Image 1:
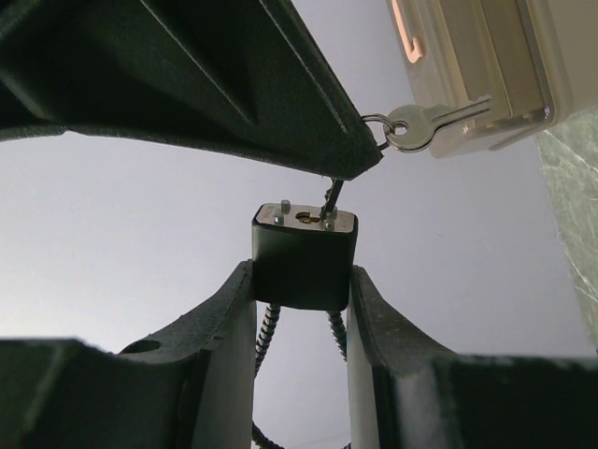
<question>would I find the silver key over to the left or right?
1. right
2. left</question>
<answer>1. right</answer>
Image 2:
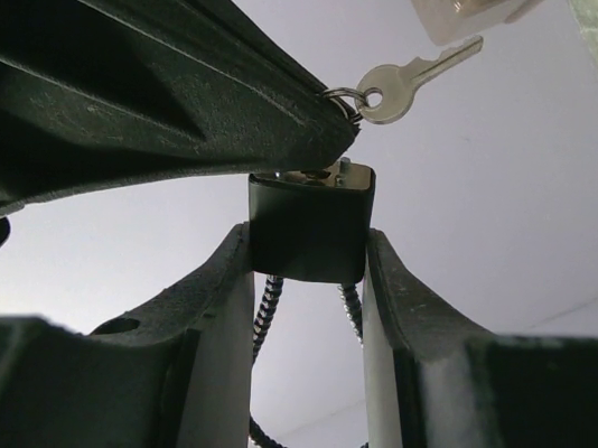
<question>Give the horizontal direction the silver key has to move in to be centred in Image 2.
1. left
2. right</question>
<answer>1. left</answer>
